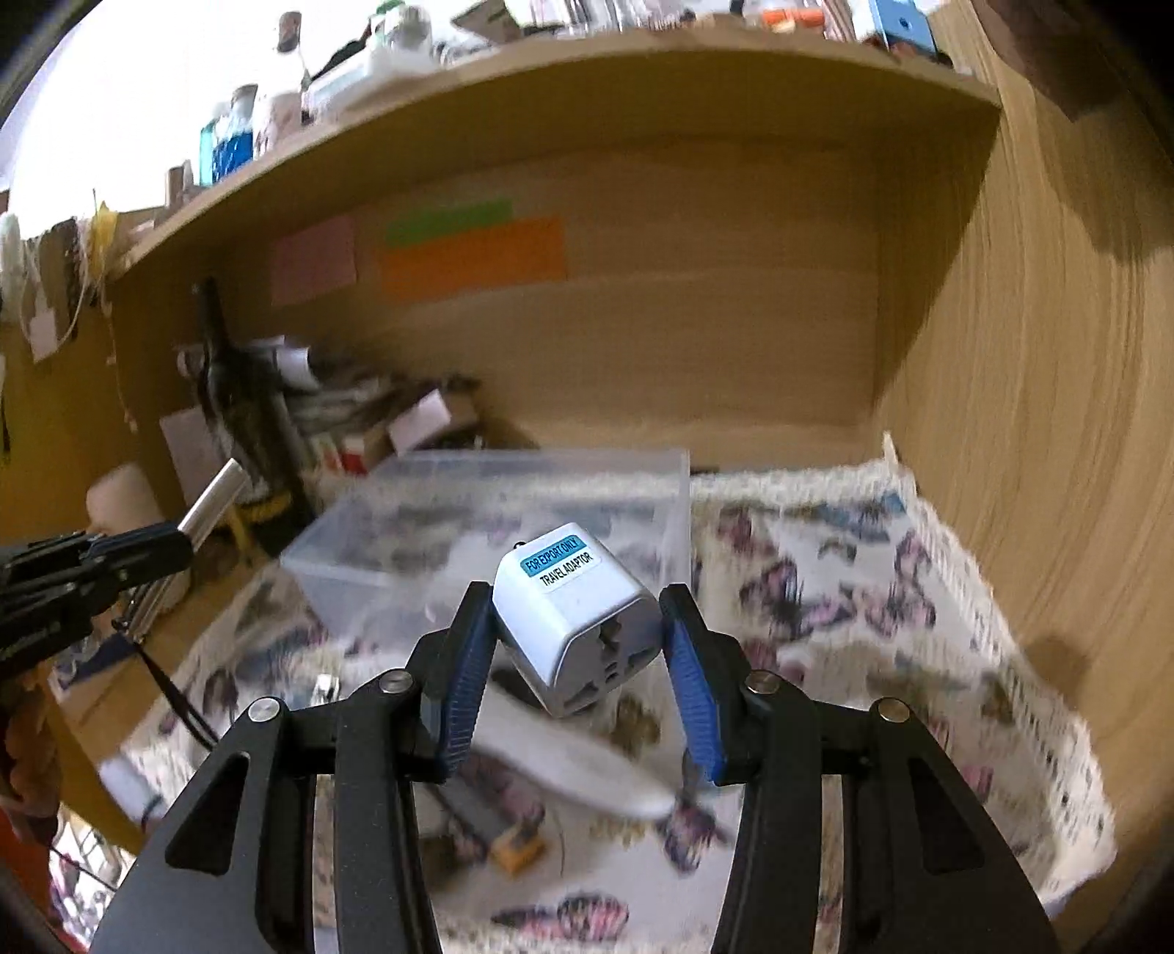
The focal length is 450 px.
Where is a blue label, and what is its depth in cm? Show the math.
Position in the image: (569, 544)
Edge pixels: (524, 570), (581, 539)
Span in the image = √((581 − 524)² + (570 − 539)²) = 65 px
Real span ≈ 1.6 cm
Depth = focal length × real span ÷ span in the image = 450 × 1.6 ÷ 65 = 11.1 cm
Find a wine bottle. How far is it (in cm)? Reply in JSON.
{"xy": [234, 382], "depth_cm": 32.3}
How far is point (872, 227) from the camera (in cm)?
31.4
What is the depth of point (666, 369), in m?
0.432
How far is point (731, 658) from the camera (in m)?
0.086
